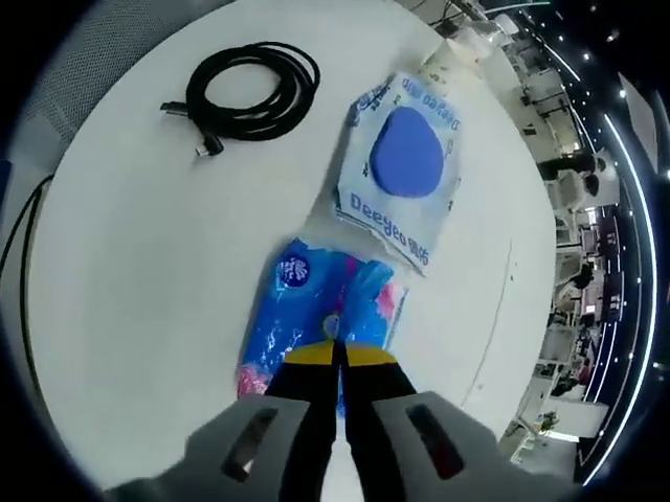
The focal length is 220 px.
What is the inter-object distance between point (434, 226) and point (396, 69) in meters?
0.23

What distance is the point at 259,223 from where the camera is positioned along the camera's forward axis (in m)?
0.15

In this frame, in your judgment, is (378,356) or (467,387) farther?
(467,387)

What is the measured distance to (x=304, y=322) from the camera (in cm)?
13.8

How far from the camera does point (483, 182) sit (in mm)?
288

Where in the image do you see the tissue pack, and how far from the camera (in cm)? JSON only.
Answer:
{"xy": [314, 298], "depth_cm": 14.4}

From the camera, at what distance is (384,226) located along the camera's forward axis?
177 millimetres

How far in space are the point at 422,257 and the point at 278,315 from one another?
0.428 feet

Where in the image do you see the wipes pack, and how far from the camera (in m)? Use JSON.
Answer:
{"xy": [403, 167], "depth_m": 0.190}

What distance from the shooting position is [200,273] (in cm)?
12.8

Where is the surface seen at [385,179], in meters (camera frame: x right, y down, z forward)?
(0.040, -0.057, 0.179)

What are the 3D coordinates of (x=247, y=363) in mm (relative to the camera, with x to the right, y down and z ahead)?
(-65, 84, 132)

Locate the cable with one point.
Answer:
(251,90)

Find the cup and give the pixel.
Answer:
[452, 58]

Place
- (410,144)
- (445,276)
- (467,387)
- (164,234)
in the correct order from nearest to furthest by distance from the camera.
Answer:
(164,234) < (410,144) < (445,276) < (467,387)

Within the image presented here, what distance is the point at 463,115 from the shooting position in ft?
0.95

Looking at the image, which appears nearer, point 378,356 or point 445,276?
point 378,356

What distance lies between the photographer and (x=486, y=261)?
27.4cm

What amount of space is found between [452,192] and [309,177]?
15.9cm

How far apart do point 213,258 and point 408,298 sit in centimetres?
17.4

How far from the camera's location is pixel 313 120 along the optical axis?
17.0 cm
